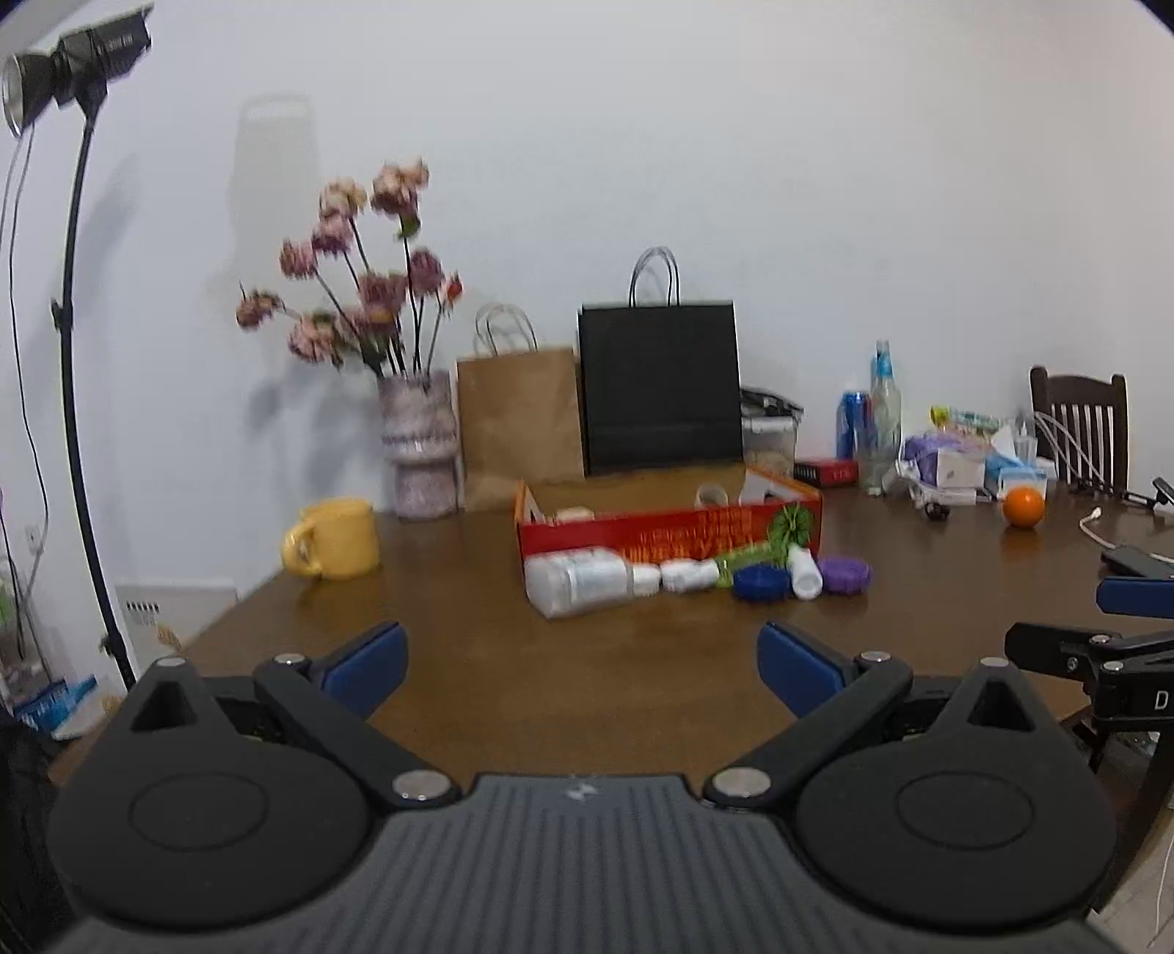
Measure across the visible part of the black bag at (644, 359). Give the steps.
Actual size ~ 25.5 cm
Opposite edges: (581, 363), (737, 355)
Size in the image = sqrt((737 - 581)**2 + (363 - 355)**2) = 156 px
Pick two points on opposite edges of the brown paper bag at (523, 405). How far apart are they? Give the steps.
Actual size ~ 20.7 cm
Opposite edges: (459, 410), (577, 402)
Size in the image = sqrt((577 - 459)**2 + (410 - 402)**2) = 118 px
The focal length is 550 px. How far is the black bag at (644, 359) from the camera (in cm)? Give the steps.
Depth = focal length * actual size / size in the image = 550 * 25.5 / 156 = 89.9 cm
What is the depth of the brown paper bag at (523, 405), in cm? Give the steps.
Depth = focal length * actual size / size in the image = 550 * 20.7 / 118 = 96.5 cm
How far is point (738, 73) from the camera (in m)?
0.848
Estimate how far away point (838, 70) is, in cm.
84.4
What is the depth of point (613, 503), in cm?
76.8
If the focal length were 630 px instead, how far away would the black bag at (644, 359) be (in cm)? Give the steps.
Depth = focal length * actual size / size in the image = 630 * 25.5 / 156 = 103.0 cm
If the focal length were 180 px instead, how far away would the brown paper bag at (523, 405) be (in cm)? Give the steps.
Depth = focal length * actual size / size in the image = 180 * 20.7 / 118 = 31.6 cm
